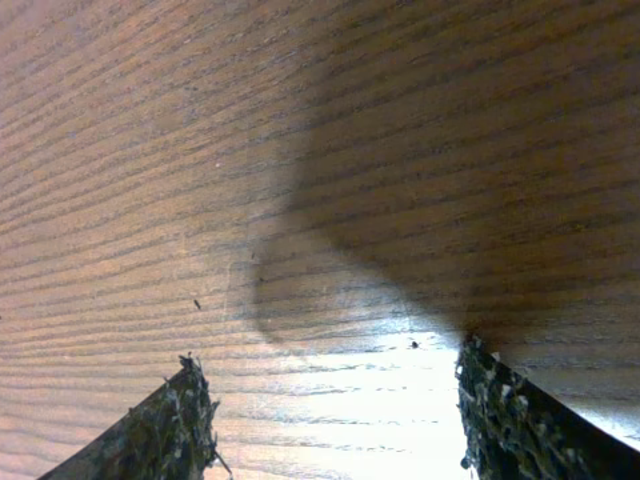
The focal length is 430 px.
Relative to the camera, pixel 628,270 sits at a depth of 75 mm.
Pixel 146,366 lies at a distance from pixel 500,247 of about 107 mm.
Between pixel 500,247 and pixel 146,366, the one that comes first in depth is pixel 500,247.
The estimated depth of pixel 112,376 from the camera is 139 mm.
